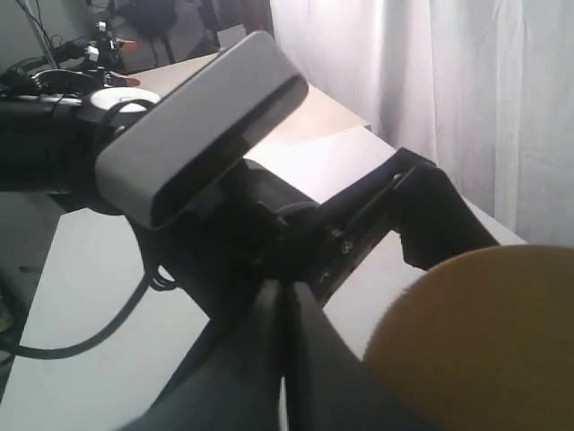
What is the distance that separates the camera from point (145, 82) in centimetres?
212.1

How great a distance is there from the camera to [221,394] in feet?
0.22

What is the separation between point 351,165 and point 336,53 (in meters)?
0.62

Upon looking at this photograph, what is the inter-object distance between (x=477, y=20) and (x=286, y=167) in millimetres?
482

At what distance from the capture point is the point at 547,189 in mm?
706

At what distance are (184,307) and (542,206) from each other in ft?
1.95

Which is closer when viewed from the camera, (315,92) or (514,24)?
(514,24)

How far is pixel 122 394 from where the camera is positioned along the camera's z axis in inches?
21.84

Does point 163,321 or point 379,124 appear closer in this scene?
point 163,321

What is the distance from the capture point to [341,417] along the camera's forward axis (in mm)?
62

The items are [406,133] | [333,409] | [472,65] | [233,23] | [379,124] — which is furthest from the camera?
[233,23]

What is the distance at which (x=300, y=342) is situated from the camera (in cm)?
8.6

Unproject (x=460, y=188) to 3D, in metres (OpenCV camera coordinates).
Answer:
(0.371, -0.018, 0.943)

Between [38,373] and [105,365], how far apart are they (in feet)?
0.32

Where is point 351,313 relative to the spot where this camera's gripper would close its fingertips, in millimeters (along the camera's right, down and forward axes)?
(88, 126, 478)

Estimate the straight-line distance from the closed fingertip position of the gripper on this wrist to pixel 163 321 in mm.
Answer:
584

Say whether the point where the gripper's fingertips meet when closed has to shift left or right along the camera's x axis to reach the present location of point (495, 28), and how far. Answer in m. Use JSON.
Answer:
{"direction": "right", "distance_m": 0.342}

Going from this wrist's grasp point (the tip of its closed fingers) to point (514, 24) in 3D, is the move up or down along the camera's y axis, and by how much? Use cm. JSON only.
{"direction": "up", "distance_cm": 29.5}

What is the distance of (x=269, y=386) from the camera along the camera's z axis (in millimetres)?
71

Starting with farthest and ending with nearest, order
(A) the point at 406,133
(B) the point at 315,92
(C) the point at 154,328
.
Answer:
(B) the point at 315,92 → (A) the point at 406,133 → (C) the point at 154,328

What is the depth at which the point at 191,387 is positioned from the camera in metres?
0.07

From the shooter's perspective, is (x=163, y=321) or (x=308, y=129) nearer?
(x=163, y=321)

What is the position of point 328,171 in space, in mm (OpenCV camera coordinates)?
(95, -57, 978)

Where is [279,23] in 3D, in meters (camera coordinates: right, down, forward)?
(-0.031, -0.808, 2.079)

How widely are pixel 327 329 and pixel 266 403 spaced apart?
1.13 inches

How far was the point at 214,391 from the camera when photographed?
2.66 inches

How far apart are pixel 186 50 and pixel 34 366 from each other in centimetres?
274.8
